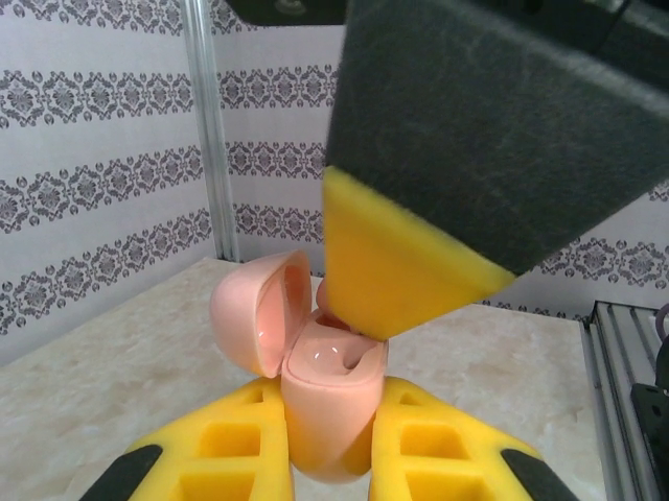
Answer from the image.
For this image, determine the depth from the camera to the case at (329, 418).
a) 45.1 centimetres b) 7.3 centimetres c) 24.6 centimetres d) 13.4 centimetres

b) 7.3 centimetres

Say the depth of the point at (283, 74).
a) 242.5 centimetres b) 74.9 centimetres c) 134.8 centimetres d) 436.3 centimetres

b) 74.9 centimetres

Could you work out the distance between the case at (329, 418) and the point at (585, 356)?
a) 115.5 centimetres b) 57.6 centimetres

b) 57.6 centimetres

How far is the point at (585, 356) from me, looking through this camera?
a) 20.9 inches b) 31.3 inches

a) 20.9 inches

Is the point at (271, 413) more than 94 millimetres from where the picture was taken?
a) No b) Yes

a) No

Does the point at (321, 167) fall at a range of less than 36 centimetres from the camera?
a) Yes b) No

b) No

